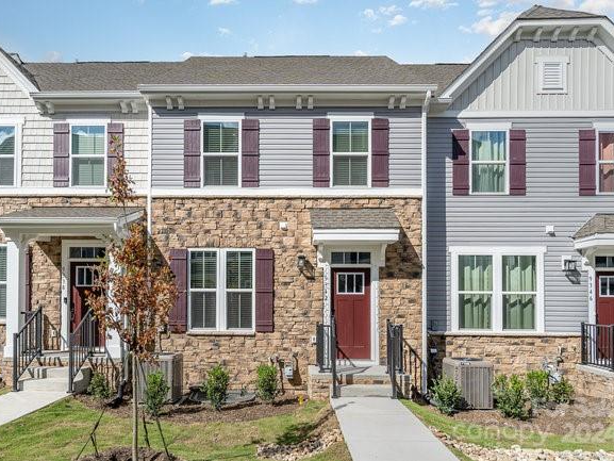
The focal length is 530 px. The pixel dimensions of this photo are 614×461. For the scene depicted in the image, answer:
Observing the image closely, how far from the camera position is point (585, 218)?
11.8 meters

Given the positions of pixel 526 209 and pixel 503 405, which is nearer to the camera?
pixel 503 405

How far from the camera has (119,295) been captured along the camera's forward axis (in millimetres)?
6276

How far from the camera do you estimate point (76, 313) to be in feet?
38.3

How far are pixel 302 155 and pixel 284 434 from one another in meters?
5.76

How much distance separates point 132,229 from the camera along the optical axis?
258 inches

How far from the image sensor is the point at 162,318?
21.4ft

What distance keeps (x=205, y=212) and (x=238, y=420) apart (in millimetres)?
4343

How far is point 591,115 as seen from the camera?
1183 centimetres

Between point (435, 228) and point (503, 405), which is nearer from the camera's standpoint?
point (503, 405)

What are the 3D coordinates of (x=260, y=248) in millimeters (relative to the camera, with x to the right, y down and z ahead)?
(-993, 382, 11297)

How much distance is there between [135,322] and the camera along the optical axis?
6.39 metres

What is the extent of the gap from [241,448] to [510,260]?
7239 millimetres

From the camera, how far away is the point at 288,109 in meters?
11.5

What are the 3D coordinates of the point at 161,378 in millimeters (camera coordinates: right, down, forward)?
(-2611, 2648, 9527)

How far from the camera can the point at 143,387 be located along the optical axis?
384 inches

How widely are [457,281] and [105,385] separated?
745 centimetres

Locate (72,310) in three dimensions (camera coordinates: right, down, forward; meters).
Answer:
(-5.15, 1.75, 11.66)

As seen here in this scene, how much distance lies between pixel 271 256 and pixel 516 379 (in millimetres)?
5351

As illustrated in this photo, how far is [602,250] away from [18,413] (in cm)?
1149
